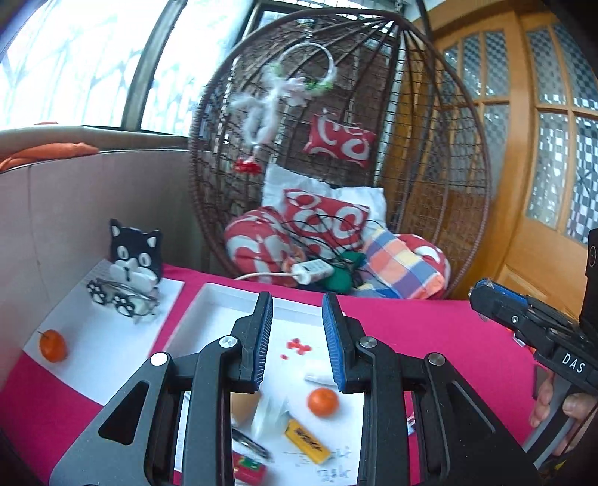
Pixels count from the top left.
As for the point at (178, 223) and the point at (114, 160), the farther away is the point at (178, 223).
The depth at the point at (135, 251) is 32.9 centimeters.
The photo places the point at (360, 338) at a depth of 7.8 centimeters.
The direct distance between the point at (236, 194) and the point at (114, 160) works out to 43.5 centimeters.
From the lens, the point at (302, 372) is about 29.8 centimeters away.
